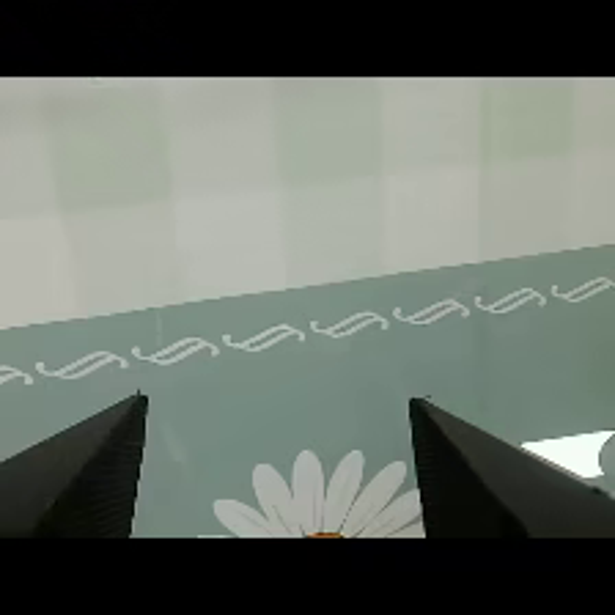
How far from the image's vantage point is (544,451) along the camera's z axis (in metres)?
0.31

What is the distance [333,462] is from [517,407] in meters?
0.09

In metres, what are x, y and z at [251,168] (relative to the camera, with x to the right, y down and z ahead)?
(-0.013, -0.056, 0.245)

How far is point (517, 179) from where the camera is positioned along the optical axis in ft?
0.88

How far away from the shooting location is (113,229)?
0.792ft

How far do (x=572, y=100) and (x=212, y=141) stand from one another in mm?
144

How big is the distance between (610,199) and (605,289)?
0.130ft

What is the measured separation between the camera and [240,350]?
264 mm

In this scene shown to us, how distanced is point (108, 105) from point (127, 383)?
4.08 inches

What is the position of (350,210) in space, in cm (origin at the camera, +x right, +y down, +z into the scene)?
(2.5, -4.2, 25.7)

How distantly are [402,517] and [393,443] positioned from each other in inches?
1.49

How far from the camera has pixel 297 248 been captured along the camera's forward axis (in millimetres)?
257

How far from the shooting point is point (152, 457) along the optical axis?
0.27 meters

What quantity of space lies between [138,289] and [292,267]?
60 mm

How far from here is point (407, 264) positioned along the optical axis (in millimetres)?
268

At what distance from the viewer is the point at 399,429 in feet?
0.94

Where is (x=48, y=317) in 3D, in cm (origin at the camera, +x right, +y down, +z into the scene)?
(-8.9, 0.0, 24.5)

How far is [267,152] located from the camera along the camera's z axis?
24.4cm
